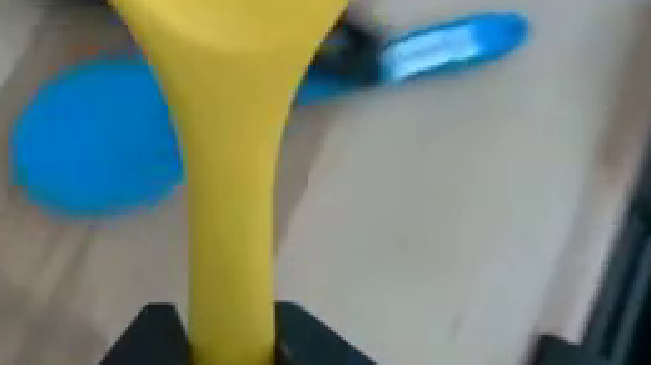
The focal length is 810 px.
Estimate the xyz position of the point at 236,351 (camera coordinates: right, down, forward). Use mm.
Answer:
(-10, 19, 89)

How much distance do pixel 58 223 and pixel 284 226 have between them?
0.255ft

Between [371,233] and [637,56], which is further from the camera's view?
[637,56]

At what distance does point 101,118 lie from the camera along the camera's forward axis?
0.236 metres

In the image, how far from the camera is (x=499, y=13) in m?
0.326

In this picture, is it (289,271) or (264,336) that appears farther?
(289,271)

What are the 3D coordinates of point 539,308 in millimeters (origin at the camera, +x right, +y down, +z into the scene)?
(78, 48, 329)

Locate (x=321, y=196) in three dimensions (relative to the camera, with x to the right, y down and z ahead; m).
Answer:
(-0.002, 0.005, 0.288)

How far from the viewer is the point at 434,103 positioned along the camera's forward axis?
1.040 ft

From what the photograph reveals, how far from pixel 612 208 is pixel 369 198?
11.2 cm

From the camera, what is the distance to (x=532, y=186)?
1.098ft

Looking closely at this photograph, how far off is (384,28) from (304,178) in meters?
0.067

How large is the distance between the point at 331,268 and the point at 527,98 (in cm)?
11.0

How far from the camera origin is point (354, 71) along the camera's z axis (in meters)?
0.286

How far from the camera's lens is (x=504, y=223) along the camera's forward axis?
1.068 feet

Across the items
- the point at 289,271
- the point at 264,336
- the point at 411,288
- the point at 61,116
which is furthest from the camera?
the point at 411,288

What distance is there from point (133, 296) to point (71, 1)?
9.6cm

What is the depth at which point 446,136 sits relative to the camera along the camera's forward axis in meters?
0.318

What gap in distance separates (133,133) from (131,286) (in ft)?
0.160

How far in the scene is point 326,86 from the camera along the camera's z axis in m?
0.284

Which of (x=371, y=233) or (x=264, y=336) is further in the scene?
(x=371, y=233)

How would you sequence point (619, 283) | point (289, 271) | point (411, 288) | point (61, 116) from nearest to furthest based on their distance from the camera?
point (61, 116) → point (289, 271) → point (411, 288) → point (619, 283)

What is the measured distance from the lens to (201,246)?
9.2cm
